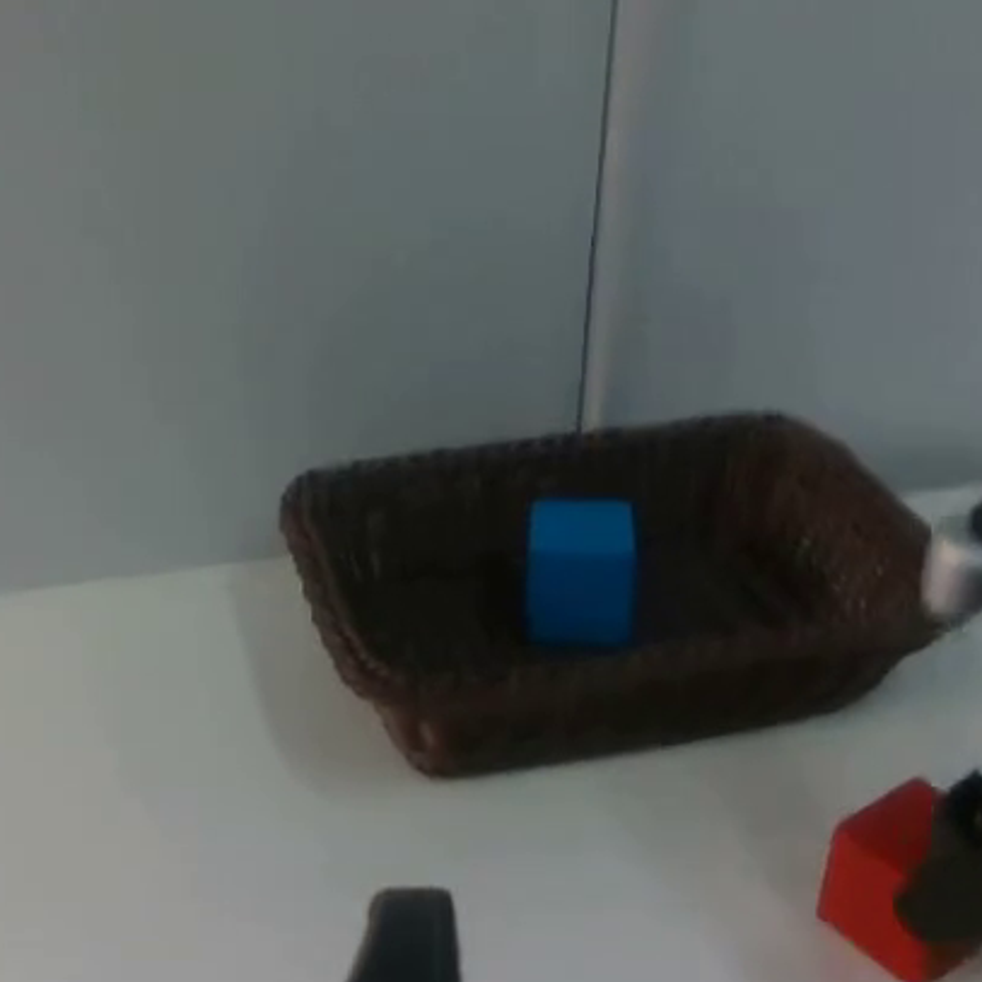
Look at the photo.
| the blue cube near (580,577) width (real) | 2 inches |
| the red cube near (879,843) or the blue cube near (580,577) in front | The red cube |
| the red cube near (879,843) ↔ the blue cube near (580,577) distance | 7 inches |
